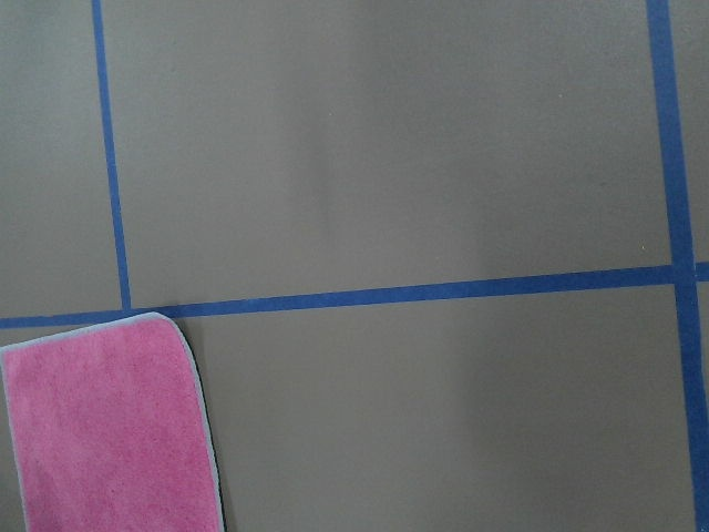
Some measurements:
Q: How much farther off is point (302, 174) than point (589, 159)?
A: 0.072m
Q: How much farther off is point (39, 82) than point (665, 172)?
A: 0.191m
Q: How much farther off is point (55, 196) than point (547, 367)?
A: 0.161m
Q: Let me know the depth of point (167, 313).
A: 0.408m
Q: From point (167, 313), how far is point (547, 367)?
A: 0.285m
